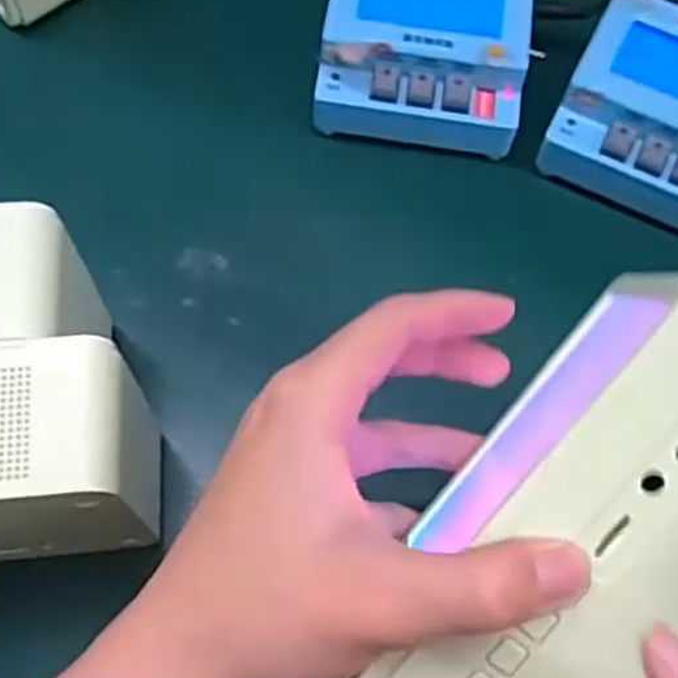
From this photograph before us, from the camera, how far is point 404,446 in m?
0.291

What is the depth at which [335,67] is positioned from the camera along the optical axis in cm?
43.6

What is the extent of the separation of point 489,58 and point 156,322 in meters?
0.205

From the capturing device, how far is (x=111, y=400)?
28.7cm

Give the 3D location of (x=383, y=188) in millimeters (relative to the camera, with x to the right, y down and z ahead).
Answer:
(24, -81, 470)

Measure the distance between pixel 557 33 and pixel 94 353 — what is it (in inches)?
12.13

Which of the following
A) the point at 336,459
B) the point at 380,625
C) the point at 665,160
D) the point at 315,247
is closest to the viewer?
the point at 380,625

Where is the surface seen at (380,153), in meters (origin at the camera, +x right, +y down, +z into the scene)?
(0.023, -0.100, 0.471)

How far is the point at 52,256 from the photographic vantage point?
1.016 ft

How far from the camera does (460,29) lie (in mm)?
432

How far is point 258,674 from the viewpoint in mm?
204

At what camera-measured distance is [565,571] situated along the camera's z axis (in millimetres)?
194

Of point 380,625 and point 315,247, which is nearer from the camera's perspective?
point 380,625

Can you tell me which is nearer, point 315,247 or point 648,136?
point 648,136

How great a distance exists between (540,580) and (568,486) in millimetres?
23

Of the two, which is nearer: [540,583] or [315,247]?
[540,583]

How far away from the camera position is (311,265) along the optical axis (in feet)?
1.508

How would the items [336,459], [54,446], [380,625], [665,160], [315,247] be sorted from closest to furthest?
[380,625]
[336,459]
[54,446]
[665,160]
[315,247]

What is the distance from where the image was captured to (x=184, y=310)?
41.1 centimetres

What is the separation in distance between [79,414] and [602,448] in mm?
166

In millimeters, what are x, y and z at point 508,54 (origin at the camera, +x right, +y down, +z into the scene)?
(83, -139, 425)

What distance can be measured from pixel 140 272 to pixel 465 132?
177 millimetres
